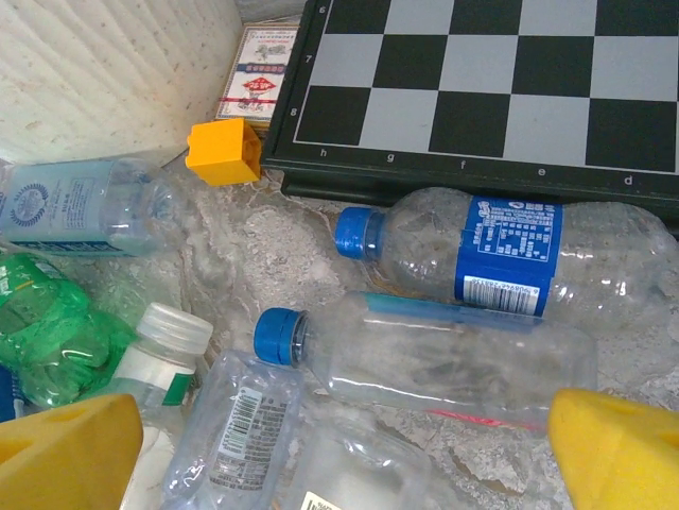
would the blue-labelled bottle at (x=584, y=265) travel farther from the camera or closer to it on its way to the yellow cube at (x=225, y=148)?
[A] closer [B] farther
[B]

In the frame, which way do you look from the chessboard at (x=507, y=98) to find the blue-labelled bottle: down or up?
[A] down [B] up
[A]

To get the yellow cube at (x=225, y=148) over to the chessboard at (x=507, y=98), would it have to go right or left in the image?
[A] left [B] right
[B]

